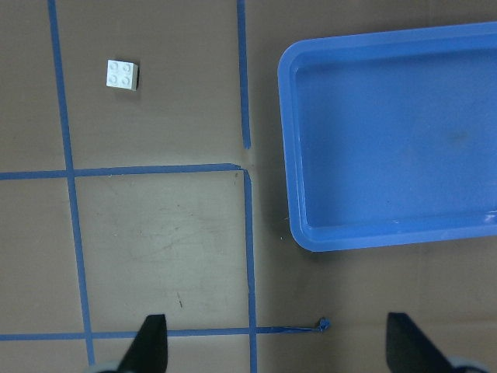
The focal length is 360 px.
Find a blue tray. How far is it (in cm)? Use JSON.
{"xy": [389, 113], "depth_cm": 47.5}
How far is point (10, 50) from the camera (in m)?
0.47
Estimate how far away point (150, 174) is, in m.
0.49
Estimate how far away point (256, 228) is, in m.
0.50
